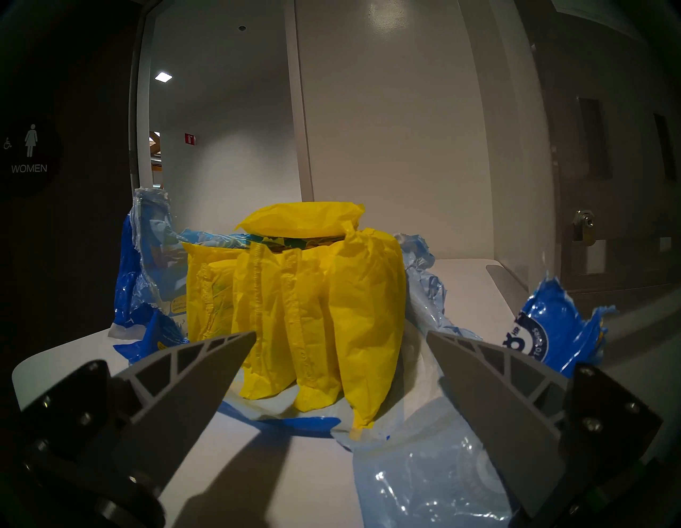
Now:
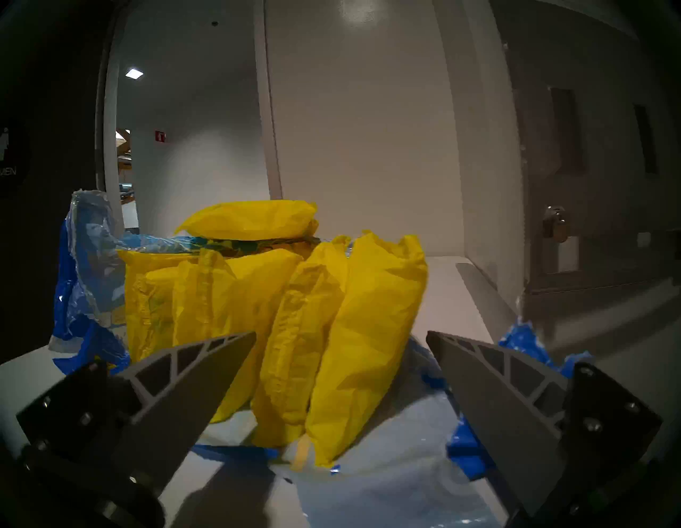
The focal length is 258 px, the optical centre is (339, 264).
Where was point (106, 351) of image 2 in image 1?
[167, 337]
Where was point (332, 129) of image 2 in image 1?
[363, 133]
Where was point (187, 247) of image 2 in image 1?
[244, 243]
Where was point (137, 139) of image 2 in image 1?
[167, 141]
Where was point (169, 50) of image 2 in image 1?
[198, 54]
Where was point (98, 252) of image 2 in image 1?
[161, 247]
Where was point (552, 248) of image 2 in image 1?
[581, 251]
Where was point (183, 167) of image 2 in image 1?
[212, 169]
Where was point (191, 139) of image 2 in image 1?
[221, 142]
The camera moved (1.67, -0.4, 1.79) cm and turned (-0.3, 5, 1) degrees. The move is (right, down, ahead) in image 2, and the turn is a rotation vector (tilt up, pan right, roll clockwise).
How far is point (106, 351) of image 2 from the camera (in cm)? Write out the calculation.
Match in image 1: (167, 337)
Lens distortion: too large to triangulate
Estimated depth ≈ 14.3 cm
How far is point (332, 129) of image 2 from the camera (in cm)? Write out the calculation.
Match in image 1: (363, 133)
Lens distortion: small
Corrected for the turn = (363, 133) rotated by (0.3, -5, -1) degrees = (338, 132)
Disparity in x = 338 - 332 = 6 px, too small to triangulate
Estimated depth ≈ 60.8 cm
